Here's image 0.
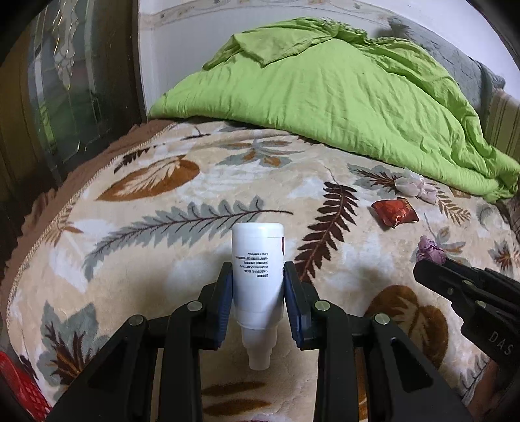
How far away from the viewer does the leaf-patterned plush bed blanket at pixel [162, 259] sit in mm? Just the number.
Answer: 176
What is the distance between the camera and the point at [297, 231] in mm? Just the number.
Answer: 208
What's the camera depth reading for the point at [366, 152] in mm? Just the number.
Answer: 390
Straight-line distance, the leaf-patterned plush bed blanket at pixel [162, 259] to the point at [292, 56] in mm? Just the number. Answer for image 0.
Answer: 555
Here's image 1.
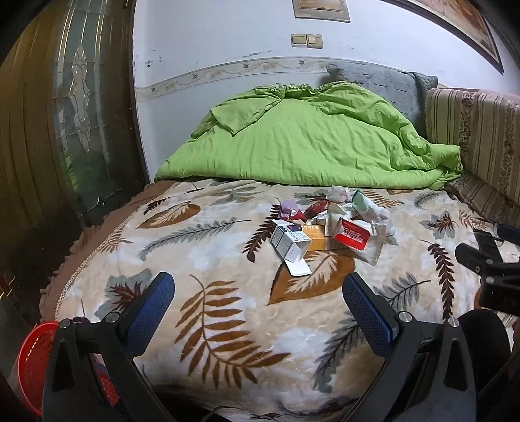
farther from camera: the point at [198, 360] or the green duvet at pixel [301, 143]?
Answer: green duvet at pixel [301, 143]
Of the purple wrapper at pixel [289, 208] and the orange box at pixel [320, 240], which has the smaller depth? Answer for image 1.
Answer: orange box
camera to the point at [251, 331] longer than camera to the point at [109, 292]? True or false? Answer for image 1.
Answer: false
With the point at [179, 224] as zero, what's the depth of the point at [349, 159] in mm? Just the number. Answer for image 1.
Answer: 200
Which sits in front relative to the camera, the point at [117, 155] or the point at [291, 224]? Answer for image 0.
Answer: point at [291, 224]
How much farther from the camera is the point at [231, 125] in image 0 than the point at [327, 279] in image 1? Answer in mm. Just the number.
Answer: 169
